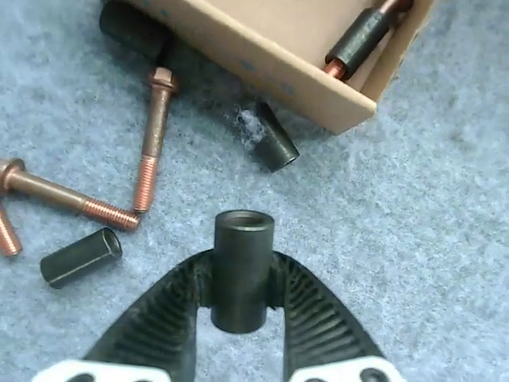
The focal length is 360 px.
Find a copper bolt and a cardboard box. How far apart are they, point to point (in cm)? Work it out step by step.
Copper bolt: pixel (161, 79), depth ≈ 18.0 cm
Cardboard box: pixel (227, 27), depth ≈ 14.6 cm
Gap in the image plane ≈ 3.8 cm
Depth gap = 18.0 - 14.6 = 3.4 cm
Straight-line distance = √(gap in the image plane² + depth gap²) = √(3.8² + 3.4²) = 5.1 cm
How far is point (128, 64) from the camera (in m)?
0.194
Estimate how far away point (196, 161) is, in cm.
19.6
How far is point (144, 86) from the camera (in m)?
0.195
